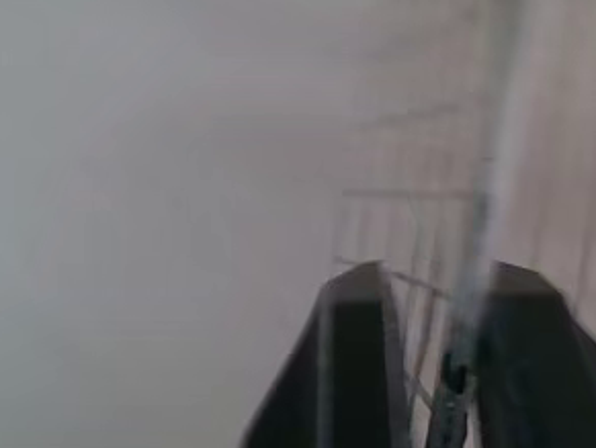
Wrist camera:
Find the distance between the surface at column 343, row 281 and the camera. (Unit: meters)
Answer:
About 0.093 m.
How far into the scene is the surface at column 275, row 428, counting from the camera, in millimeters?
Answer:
Maybe 73 mm.
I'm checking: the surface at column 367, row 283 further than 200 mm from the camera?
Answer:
Nope.
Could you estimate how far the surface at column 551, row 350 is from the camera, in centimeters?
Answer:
Looks like 7.6 cm.
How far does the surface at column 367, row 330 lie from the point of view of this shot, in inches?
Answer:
It's 3.2 in away.
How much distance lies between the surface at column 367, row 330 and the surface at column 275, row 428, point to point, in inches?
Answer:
0.6 in
